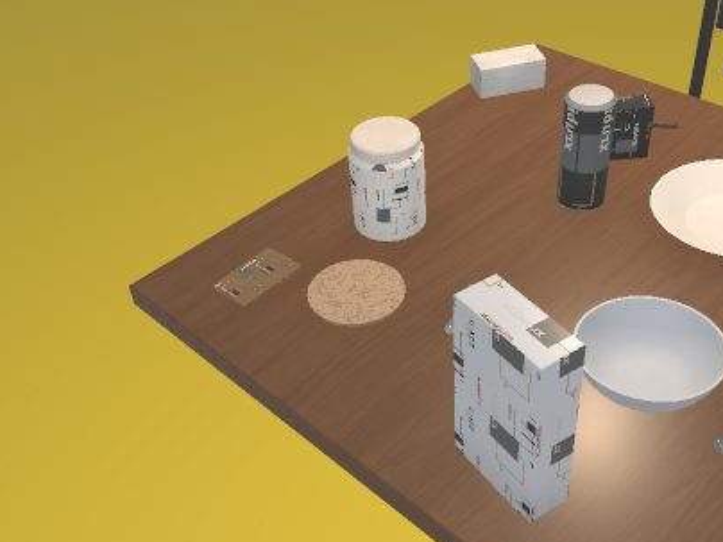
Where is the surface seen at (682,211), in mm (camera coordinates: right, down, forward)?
(351, -64, 1015)

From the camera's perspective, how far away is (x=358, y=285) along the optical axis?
0.963 metres

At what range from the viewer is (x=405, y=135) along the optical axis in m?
0.969

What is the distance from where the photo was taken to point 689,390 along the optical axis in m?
0.811

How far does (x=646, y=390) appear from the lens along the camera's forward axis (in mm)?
821

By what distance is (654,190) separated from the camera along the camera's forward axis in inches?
40.04

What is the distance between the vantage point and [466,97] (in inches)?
49.35

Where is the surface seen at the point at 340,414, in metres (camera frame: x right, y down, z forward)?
(-0.019, 0.131, 0.832)

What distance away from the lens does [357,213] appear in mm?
1017

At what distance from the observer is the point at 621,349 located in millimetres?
858

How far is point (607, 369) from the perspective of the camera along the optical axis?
2.769 feet
